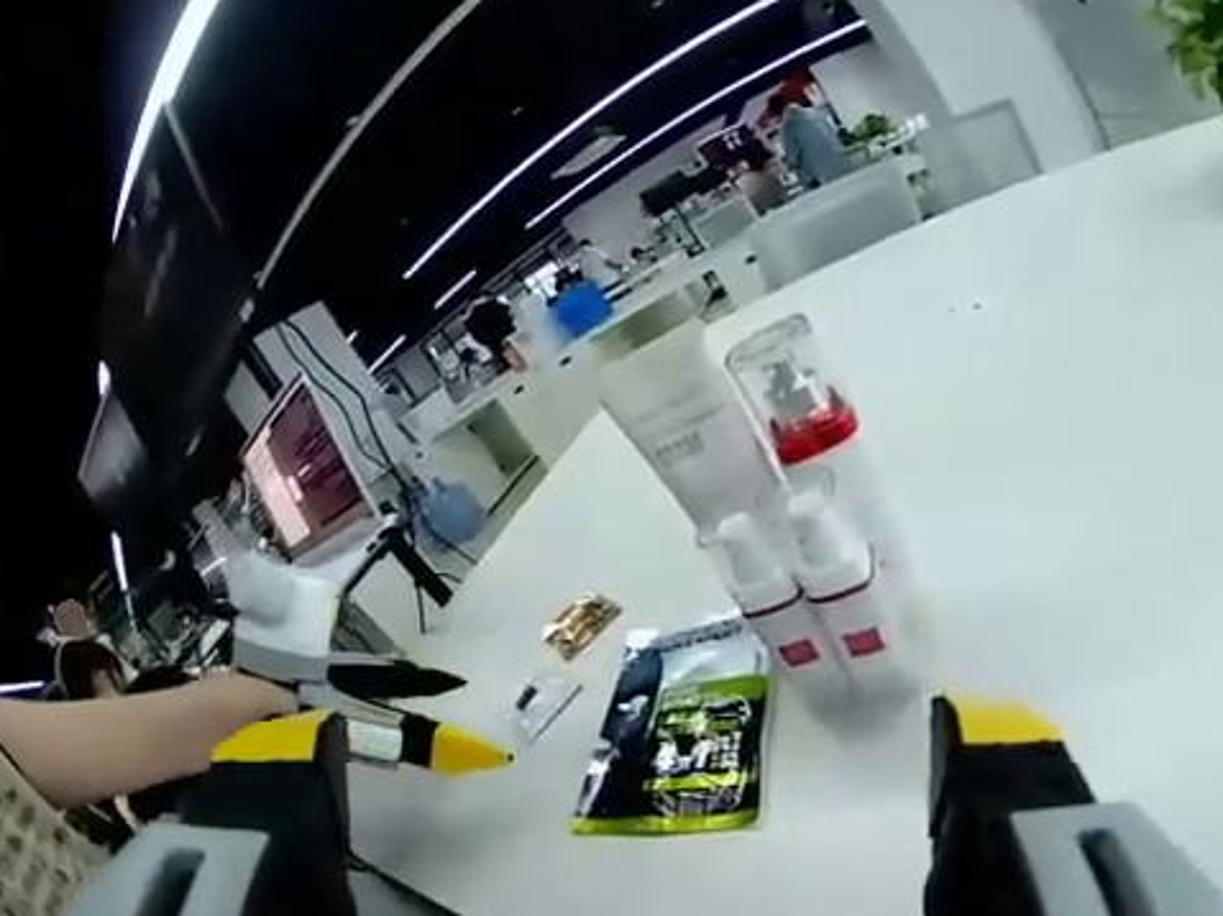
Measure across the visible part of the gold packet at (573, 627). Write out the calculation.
Real span ≈ 6.3 cm
Opposite edges: (553, 648), (604, 597)
Span in the image = √((604 - 553)² + (648 - 597)²) = 72 px
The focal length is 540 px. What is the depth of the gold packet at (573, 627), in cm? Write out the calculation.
Depth = focal length · real span / span in the image = 540 · 6.3 / 72 = 47.2 cm
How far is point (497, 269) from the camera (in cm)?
495.5
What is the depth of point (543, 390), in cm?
295.0
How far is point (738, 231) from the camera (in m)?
3.063
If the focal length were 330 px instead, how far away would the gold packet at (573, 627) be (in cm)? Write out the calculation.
Depth = focal length · real span / span in the image = 330 · 6.3 / 72 = 28.9 cm
